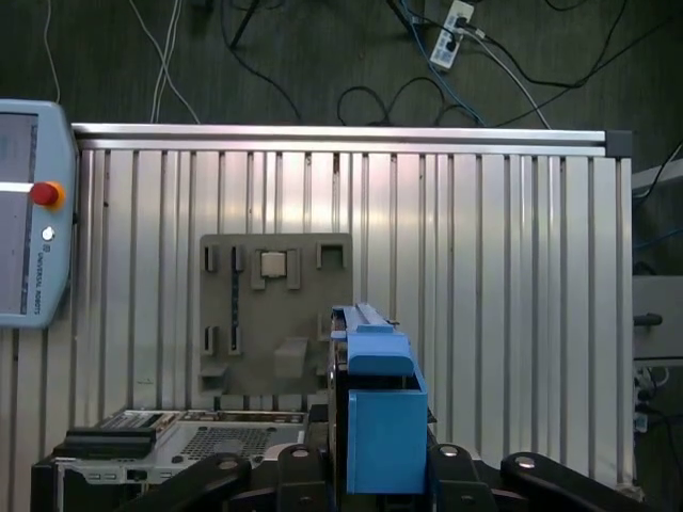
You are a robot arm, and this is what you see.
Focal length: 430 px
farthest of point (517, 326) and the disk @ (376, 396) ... point (517, 326)
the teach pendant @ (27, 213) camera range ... 54.6cm
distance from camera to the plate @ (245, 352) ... 57.2cm
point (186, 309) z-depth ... 58.0cm
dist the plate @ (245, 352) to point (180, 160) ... 28.0cm
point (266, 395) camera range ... 57.3cm
